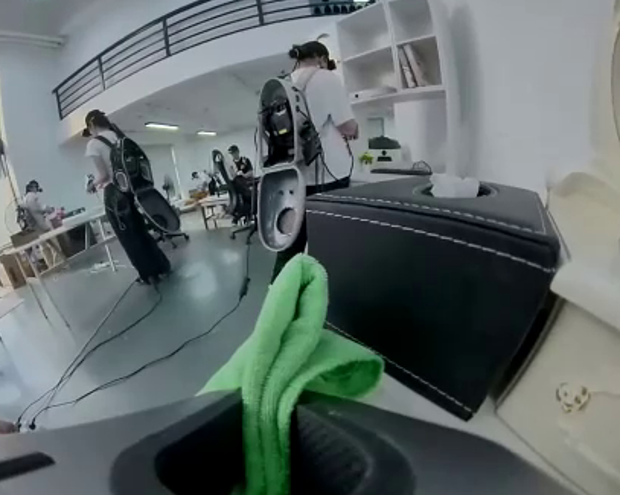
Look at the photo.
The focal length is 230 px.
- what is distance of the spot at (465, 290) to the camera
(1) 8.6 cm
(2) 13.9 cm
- 1
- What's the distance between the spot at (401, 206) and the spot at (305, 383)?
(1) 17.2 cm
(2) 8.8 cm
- 2
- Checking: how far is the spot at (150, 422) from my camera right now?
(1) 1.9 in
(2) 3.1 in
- 1
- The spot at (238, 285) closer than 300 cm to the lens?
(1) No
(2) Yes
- 2
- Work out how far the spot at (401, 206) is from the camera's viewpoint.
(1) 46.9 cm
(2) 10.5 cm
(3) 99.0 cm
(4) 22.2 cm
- 2
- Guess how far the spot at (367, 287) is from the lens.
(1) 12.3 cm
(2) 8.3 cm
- 1
